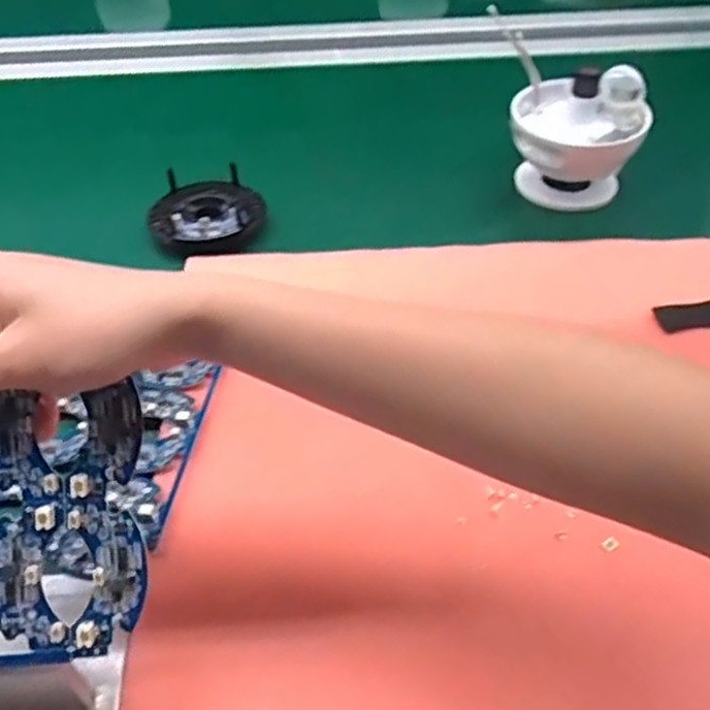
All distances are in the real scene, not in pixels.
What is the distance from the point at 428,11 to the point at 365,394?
1.140m

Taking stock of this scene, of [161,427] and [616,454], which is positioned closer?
[616,454]

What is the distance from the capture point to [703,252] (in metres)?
0.593

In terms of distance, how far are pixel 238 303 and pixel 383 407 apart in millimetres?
71

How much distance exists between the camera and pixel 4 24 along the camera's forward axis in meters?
1.292

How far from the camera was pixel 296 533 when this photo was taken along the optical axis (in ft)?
1.359

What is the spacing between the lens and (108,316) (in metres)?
0.275

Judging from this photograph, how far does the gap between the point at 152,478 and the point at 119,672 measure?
0.120 m

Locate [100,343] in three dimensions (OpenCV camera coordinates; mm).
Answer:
(-100, -5, 274)

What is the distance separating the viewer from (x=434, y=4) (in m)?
1.219

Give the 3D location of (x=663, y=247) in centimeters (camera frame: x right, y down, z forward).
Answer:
(26.1, -9.1, 59.9)

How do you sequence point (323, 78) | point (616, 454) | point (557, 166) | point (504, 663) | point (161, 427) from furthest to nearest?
point (323, 78)
point (557, 166)
point (161, 427)
point (504, 663)
point (616, 454)

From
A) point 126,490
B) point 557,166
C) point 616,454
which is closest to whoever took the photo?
point 616,454

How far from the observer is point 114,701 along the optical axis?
0.343 meters

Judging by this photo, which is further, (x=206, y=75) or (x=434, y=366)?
(x=206, y=75)

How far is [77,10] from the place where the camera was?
1.226 metres

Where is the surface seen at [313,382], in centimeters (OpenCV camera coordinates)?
(-1.7, 1.1, 28.4)

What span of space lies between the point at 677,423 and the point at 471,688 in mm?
206

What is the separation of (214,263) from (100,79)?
1.541 ft

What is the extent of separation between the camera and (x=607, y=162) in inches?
25.20

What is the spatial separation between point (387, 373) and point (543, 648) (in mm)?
203

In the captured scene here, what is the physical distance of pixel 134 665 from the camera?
0.354 meters

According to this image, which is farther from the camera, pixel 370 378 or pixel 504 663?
pixel 504 663
